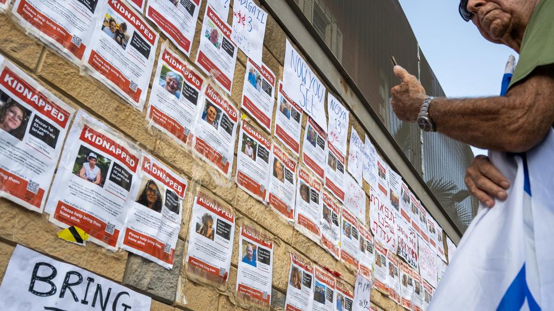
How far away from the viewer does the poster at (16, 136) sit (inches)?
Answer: 47.2 inches.
